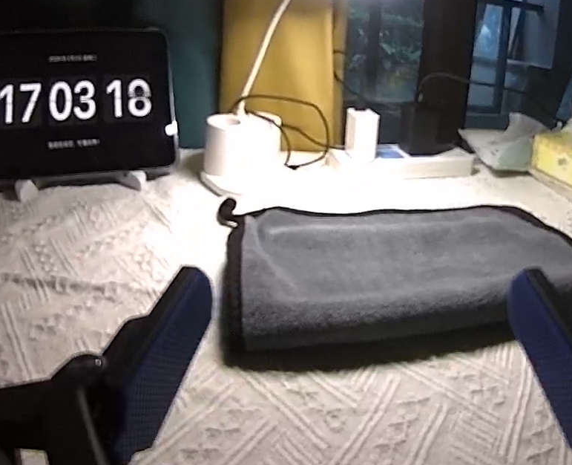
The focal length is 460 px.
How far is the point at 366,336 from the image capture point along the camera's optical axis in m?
0.273

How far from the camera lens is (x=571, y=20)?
1.848m

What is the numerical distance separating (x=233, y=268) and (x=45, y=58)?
36.8 cm

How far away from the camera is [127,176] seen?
499 mm

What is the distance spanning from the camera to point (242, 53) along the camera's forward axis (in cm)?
53.0

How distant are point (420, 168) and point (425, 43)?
0.922 ft

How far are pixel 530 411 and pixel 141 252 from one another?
311 mm

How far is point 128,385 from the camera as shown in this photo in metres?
0.078

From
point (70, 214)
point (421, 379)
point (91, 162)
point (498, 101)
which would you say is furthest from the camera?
point (498, 101)

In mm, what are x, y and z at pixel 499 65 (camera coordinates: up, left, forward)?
(886, -1152, 2152)

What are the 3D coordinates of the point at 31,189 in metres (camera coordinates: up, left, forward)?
(0.035, 0.283, 0.446)

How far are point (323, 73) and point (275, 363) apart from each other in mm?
391

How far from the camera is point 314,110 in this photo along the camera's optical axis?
0.567 meters

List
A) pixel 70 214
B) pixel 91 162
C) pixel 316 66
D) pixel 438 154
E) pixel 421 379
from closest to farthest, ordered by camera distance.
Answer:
pixel 421 379 < pixel 70 214 < pixel 91 162 < pixel 316 66 < pixel 438 154

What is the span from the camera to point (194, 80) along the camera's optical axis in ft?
1.851

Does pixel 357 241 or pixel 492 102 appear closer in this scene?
pixel 357 241

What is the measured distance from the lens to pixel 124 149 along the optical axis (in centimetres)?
50.0

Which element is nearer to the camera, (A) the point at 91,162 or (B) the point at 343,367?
(B) the point at 343,367

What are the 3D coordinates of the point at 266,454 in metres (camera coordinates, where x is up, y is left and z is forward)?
(-0.110, 0.013, 0.205)

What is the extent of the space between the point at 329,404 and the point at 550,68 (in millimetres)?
2423

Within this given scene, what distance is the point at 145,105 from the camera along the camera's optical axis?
511 millimetres

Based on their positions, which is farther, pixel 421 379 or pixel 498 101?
pixel 498 101

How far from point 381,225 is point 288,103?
0.235 m
